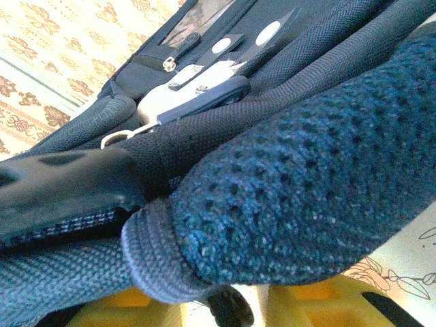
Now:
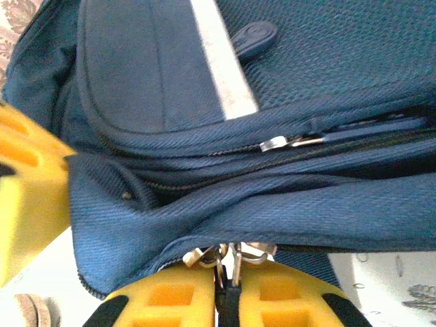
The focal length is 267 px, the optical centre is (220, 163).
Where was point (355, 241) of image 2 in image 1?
moved
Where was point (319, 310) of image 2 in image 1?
on the gripper
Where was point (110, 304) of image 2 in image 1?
on the gripper
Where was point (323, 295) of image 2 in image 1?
on the gripper
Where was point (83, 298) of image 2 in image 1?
out of view
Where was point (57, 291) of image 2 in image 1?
out of view
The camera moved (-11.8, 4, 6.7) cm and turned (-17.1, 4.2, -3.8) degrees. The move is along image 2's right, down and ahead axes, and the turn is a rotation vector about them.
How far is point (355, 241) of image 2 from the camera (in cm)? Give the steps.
In image 1: it moved, so can't triangulate
Depth ~ 5.9 cm
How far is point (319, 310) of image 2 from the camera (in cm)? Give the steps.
In image 1: it moves with the camera, so can't triangulate
Depth ~ 5.7 cm
